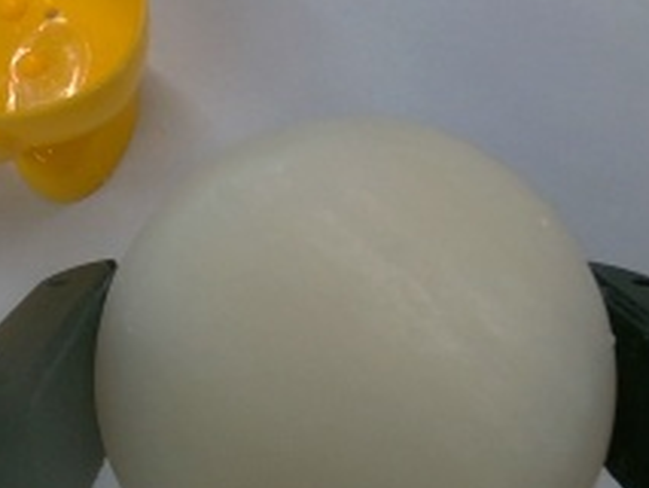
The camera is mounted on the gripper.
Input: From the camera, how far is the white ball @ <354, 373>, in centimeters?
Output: 6.4 cm
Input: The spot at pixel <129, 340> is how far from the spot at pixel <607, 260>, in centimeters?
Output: 13.7 cm
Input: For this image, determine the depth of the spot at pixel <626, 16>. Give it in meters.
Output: 0.196 m
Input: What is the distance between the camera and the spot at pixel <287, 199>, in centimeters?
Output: 6.9 cm
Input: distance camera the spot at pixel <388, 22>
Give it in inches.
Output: 7.9 in
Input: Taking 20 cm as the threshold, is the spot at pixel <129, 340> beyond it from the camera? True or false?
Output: false
